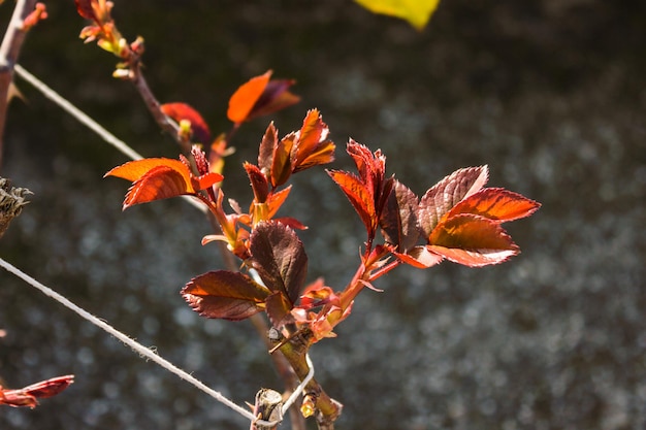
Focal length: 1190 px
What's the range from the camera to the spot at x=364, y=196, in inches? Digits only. 14.2
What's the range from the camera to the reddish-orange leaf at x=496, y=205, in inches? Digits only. 14.1
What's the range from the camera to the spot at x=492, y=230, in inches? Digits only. 13.7
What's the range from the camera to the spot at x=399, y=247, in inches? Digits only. 14.1
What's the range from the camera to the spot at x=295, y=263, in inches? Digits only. 14.3
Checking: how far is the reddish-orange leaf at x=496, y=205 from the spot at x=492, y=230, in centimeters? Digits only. 1.3
